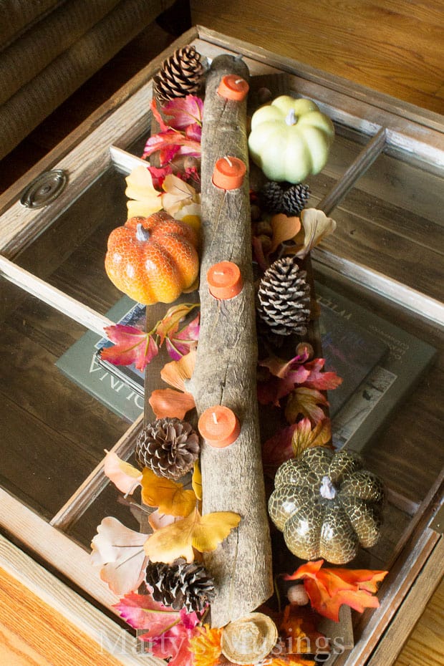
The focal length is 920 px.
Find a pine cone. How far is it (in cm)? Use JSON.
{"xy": [284, 298], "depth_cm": 91.8}
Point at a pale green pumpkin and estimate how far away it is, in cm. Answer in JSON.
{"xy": [290, 139], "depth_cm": 106.0}
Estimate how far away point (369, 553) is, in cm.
85.5
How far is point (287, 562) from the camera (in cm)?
84.4
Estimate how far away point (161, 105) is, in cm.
117.9
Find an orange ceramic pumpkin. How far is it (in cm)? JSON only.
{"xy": [152, 258], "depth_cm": 93.5}
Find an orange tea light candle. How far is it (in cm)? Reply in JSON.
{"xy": [219, 426], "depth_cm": 84.0}
